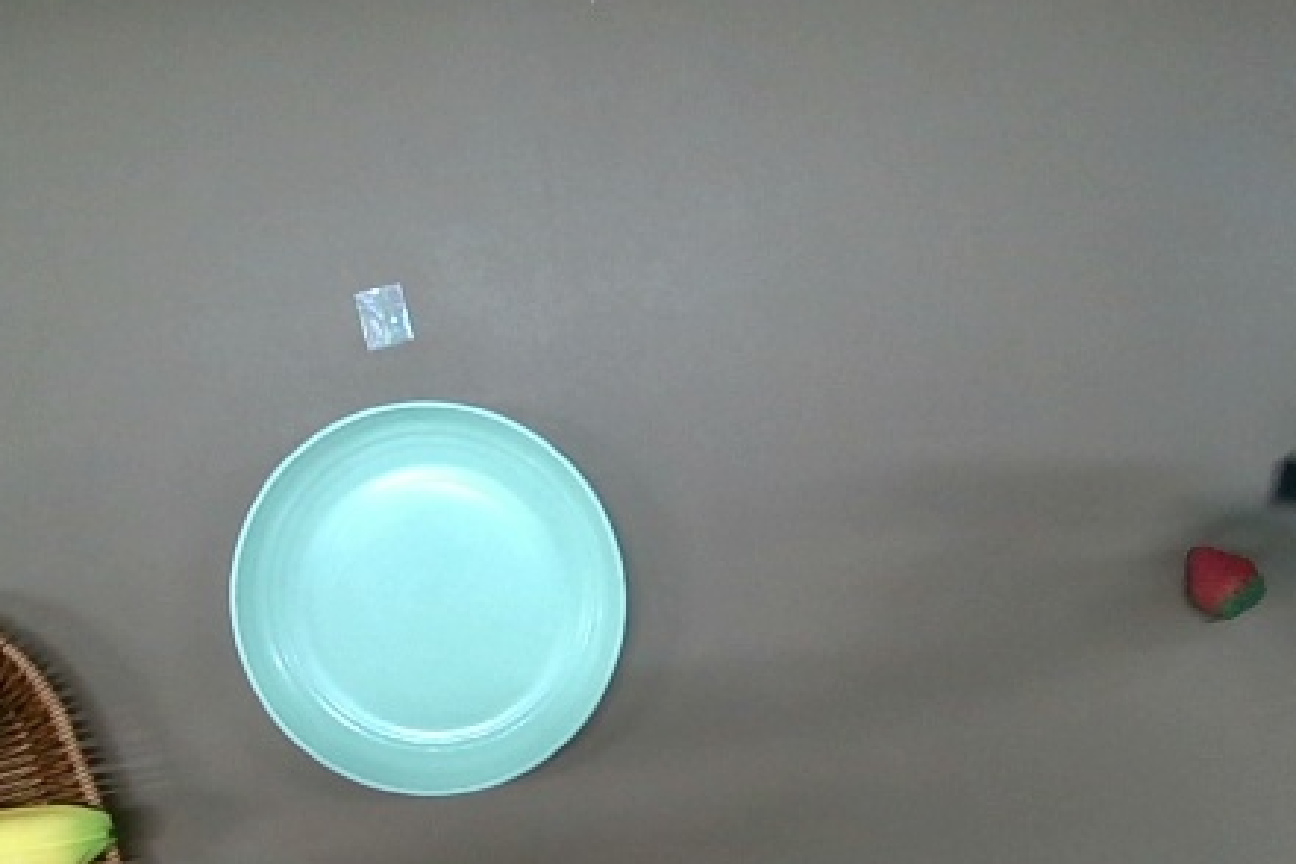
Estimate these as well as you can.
| estimated 3D distance, the mint-green plate at [430, 592] to the small red strawberry at [1226, 586] | 40 centimeters. |
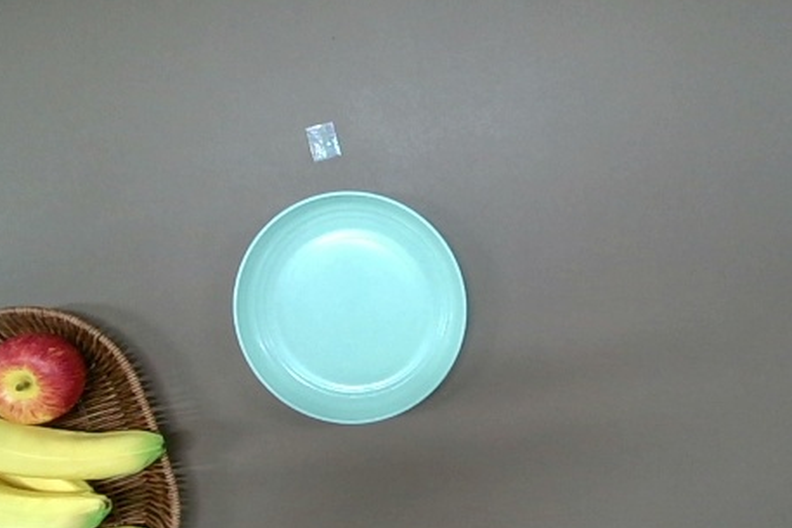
| estimated 3D distance, the mint-green plate at [349, 298] to the small pale scrap at [323, 135] | 14 centimeters. |
